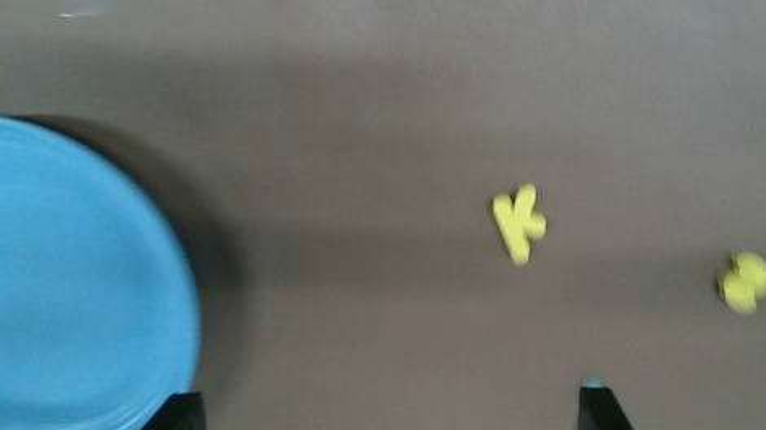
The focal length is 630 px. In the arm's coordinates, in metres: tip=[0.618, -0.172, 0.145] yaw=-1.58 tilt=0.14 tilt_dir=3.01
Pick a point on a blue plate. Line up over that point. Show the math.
Blue plate: pixel (23, 303)
Where the gripper would land: (420, 218)
Error right in the image ~ -0.205 m
Error up in the image ~ -0.042 m
Image right, in the arm's axes = (cos(yaw), sin(yaw)) = (cos(-1.58), sin(-1.58)) = (-0.009, -1.000)
Image up, in the arm's axes = (-sin(yaw), cos(yaw)) = (1.000, -0.009)
Move = error right * image right + error up * image up = -0.205 * (-0.009, -1.000) + (-0.042) * (1.000, -0.009) = (-0.040, 0.205) m
Target = tip + move = (0.618, -0.172) + (-0.040, 0.205) = (0.578, 0.033) m
Distance to move = sqrt((-0.040)**2 + 0.205**2) = 0.209 m
Lined up before the move (within 0.02 m)? 0.209 >= 0.02, so no
